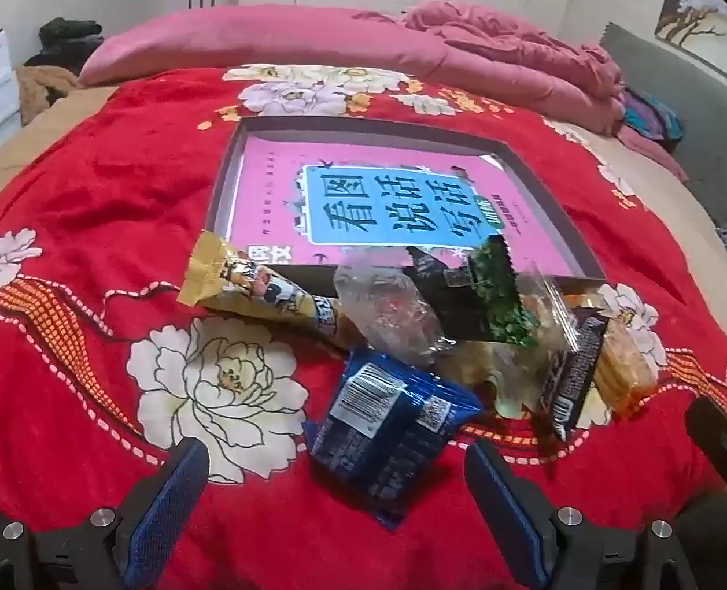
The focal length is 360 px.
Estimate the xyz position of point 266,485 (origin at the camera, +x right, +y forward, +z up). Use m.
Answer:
(-0.044, 0.142, -0.086)

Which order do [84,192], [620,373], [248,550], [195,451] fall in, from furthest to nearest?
[84,192], [620,373], [248,550], [195,451]

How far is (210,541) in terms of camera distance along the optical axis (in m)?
0.123

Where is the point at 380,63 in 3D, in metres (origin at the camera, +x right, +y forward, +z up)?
(0.041, 0.607, 0.466)

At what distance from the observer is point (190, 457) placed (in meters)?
0.089

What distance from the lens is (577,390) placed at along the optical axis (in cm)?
16.0

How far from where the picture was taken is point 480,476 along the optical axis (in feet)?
0.311

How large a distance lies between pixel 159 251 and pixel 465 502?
0.823 feet

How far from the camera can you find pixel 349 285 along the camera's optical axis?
16.3 cm

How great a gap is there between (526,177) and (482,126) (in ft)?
0.464

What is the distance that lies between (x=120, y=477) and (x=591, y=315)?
261 mm

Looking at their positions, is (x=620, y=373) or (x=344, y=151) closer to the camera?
(x=620, y=373)

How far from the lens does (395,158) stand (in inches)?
14.13

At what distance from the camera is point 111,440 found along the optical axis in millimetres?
136

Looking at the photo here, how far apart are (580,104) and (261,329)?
1.066 m

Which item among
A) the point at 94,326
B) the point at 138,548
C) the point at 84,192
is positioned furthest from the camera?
the point at 84,192

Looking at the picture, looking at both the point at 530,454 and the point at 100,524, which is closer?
the point at 100,524

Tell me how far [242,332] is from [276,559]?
0.120m

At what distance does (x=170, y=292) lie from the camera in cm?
19.3

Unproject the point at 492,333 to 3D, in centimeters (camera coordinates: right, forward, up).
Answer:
(6.2, 16.4, -1.7)

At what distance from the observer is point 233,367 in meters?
0.175

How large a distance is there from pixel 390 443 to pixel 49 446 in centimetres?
18.5

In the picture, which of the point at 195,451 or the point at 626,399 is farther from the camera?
the point at 626,399
